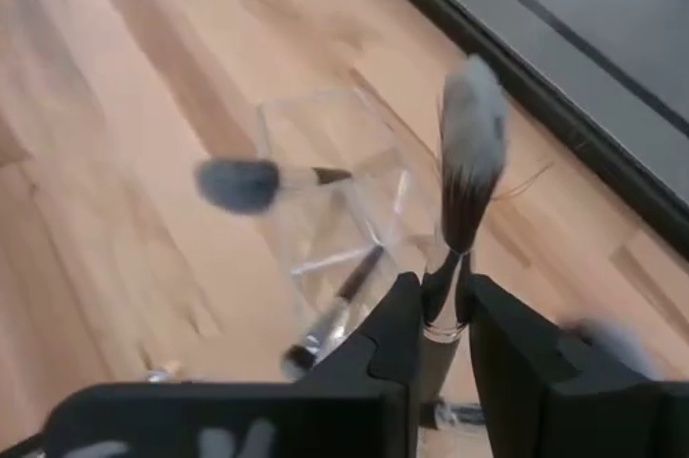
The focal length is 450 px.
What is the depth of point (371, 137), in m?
0.321
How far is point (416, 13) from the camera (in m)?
0.404
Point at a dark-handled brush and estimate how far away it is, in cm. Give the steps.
Position in the image: (240, 184)
Endpoints: (273, 161), (273, 205)
Size in pixels = 205 - 161 = 44 px
Actual size ≈ 1.6 cm
Depth = focal length × actual size / size in pixels = 450 × 1.6 / 44 = 16.4 cm
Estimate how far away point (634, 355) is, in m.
0.263
